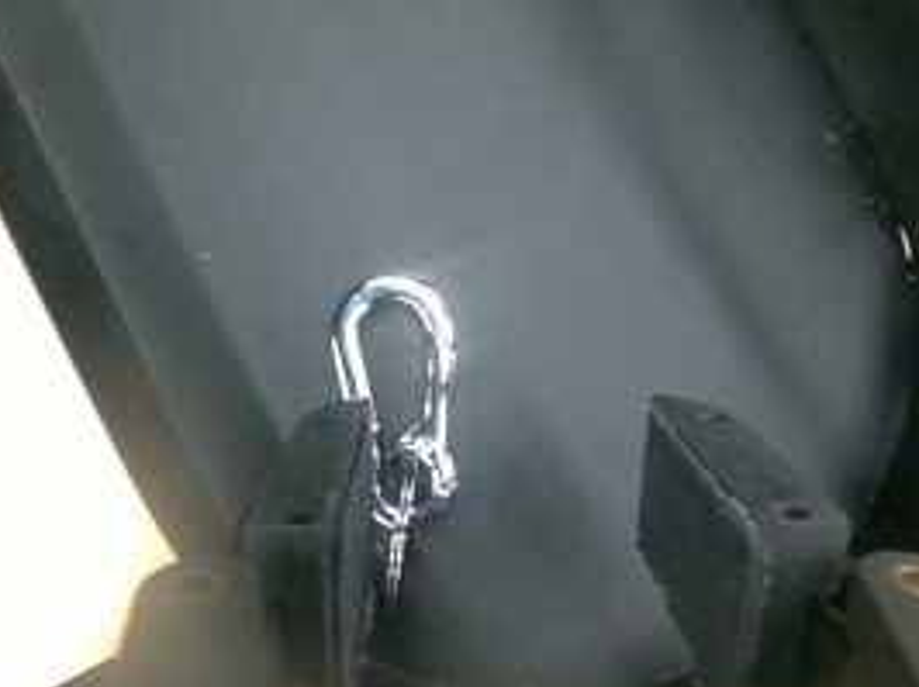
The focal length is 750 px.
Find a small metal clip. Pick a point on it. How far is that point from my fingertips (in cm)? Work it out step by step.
Where the fingertips would meet: pixel (503, 471), depth: about 11.2 cm
Small metal clip: pixel (416, 457), depth: about 14.9 cm
Forward = object depth - fingertip depth = 14.9 - 11.2 = 3.7 cm
Right of the fingertips: about -1.4 cm
Down from the fingertips: about 0.0 cm
Straight-line distance = sqrt(forward^2 + right^2 + down^2) = sqrt(3.7^2 + (-1.4)^2 + 0.0^2) = 4.0 cm
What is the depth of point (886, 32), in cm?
13.8
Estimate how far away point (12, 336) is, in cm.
14.7
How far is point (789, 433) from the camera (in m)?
0.151
